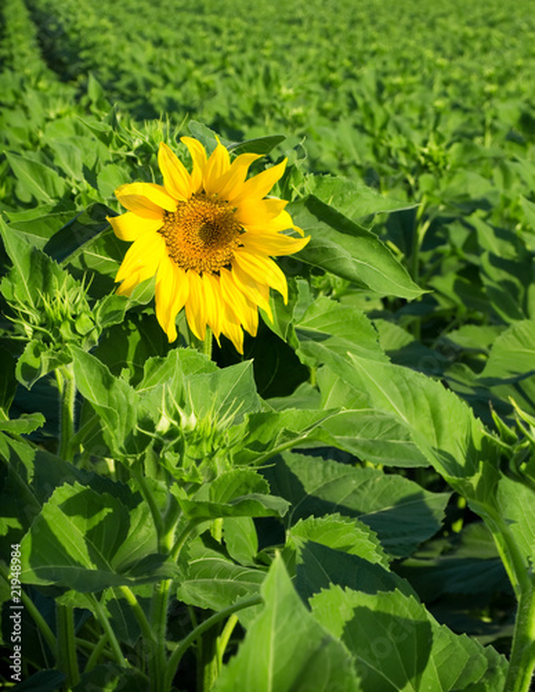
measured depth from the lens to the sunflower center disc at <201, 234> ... 99.5 cm
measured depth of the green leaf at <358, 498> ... 115.5 cm
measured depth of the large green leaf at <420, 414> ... 83.9 cm
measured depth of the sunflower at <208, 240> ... 99.1 cm
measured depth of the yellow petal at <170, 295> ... 97.7 cm
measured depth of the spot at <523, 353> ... 131.2 cm
